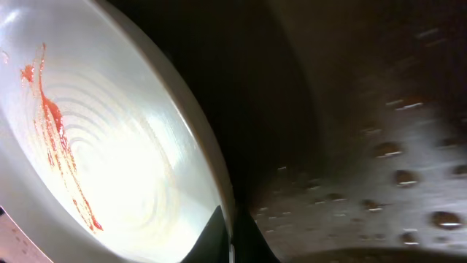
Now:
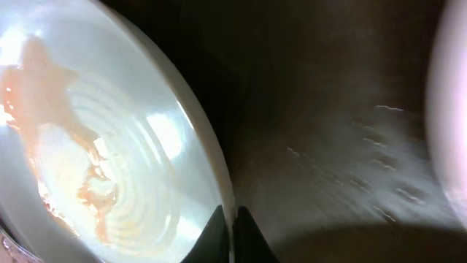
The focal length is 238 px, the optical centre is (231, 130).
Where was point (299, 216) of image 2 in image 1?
[305, 247]
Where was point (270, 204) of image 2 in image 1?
[267, 229]
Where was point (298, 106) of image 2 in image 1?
[287, 108]
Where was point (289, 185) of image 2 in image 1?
[288, 209]
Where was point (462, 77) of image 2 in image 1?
out of view
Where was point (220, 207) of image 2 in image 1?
on the gripper
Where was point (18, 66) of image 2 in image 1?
out of view
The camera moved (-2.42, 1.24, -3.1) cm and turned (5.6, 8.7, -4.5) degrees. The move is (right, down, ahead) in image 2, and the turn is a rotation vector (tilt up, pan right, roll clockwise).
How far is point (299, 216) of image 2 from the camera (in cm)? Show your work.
In image 1: (305, 247)
Lens distortion: small
With the camera's turn undone = (305, 247) rotated by (-5.6, -8.7, 4.5) degrees = (259, 277)
Parallax in y = 277 − 216 = 61 px
Pixels from centre = 277 − 130 = 147 px
Depth = (focal length × move down − pixels from centre × move ahead) / parallax = (238 × 1.24 − 147 × (-3.1)) / 61 = (295.12 − (-455.7)) / 61 = 750.82 / 61 = 12.3 cm
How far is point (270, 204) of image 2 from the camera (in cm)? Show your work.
In image 1: (267, 229)
Lens distortion: small
With the camera's turn undone = (267, 229) rotated by (-5.6, -8.7, 4.5) degrees = (222, 258)
Parallax in y = 258 − 204 = 54 px
Pixels from centre = 258 − 130 = 128 px
Depth = (focal length × move down − pixels from centre × move ahead) / parallax = (238 × 1.24 − 128 × (-3.1)) / 54 = (295.12 − (-396.8)) / 54 = 691.92 / 54 = 12.8 cm
